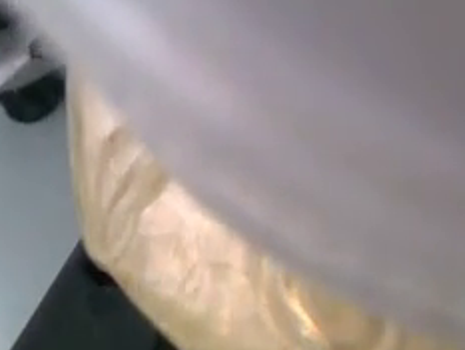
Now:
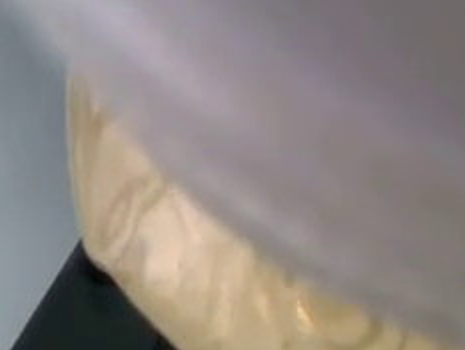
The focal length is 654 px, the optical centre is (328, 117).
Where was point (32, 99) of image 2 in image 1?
[31, 215]
